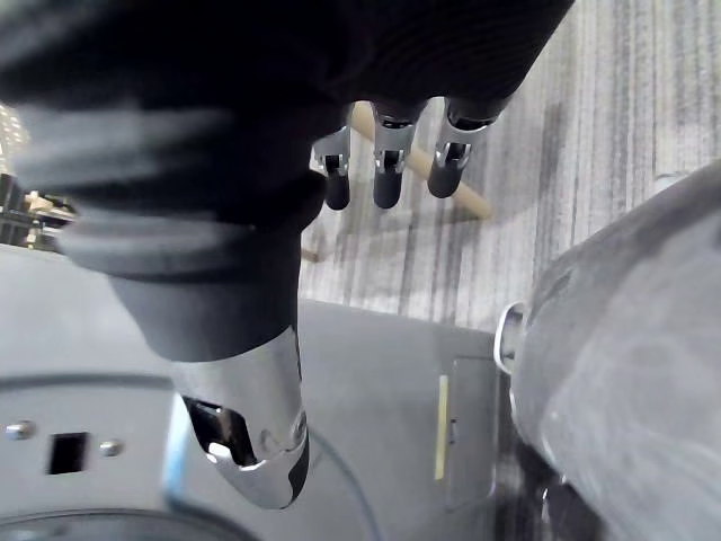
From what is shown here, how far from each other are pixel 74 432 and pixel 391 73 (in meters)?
0.215

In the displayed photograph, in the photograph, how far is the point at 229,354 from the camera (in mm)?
61

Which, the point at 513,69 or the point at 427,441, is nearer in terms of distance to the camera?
the point at 513,69

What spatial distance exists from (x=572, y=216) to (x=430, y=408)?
1.444 feet

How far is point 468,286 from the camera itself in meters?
0.682

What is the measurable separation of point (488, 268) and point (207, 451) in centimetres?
66.6

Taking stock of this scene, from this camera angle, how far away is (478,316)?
64.5 cm

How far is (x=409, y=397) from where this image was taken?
361mm

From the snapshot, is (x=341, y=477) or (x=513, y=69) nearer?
(x=513, y=69)

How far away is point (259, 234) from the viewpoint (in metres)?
0.053

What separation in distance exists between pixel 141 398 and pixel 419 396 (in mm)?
278

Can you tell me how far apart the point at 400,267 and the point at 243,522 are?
25.57 inches

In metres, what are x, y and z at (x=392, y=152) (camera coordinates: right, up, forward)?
(0.020, 0.063, 0.166)

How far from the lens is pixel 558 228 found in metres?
0.604

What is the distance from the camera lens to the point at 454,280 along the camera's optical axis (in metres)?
0.708

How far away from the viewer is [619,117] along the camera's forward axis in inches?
22.95

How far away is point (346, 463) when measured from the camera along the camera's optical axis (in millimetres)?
275

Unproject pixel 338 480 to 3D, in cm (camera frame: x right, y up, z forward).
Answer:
(-1.1, -15.6, 26.9)

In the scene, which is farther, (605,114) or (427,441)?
(605,114)

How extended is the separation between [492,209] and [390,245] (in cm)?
24.7

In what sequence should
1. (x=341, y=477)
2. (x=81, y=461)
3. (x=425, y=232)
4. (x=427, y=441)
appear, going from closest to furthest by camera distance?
(x=81, y=461) < (x=341, y=477) < (x=427, y=441) < (x=425, y=232)

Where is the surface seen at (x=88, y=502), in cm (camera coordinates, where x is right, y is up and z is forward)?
(-13.1, -10.9, 16.8)

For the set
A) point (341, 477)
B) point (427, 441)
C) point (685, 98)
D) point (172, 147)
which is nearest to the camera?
point (172, 147)
